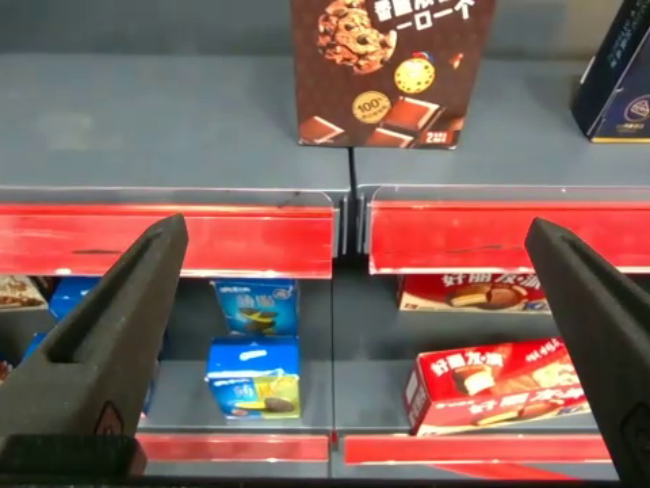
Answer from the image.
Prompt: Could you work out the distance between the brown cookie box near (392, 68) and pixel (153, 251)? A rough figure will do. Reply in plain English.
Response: Roughly 163 millimetres.

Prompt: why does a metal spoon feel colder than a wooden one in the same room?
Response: Metal conducts heat away from your hand faster than wood does.

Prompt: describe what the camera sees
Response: A dark two-finger gripper is facing grey store-style shelves with red edge strips, holding several boxes and packs of snacks.

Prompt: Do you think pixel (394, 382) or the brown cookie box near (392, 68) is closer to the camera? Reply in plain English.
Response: Closer: the brown cookie box near (392, 68)

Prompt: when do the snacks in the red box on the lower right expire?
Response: The expiry date can't be read from this photo.

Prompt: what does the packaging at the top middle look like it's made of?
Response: Printed cardboard, by the look of it

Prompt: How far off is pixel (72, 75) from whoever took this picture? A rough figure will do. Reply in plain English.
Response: It's 301 millimetres away.

